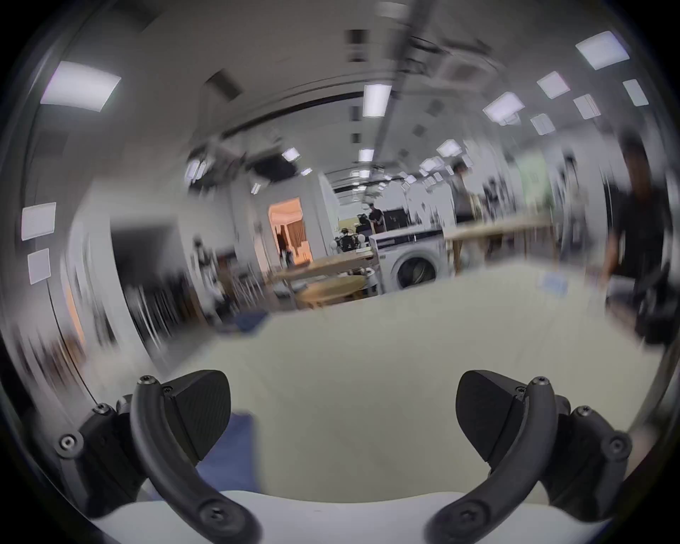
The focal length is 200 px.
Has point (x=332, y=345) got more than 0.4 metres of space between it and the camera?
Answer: yes
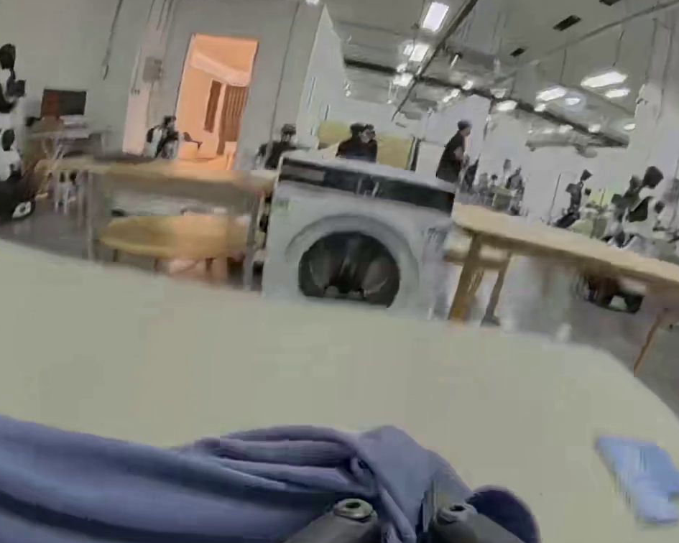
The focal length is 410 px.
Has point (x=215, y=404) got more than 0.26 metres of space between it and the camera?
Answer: yes
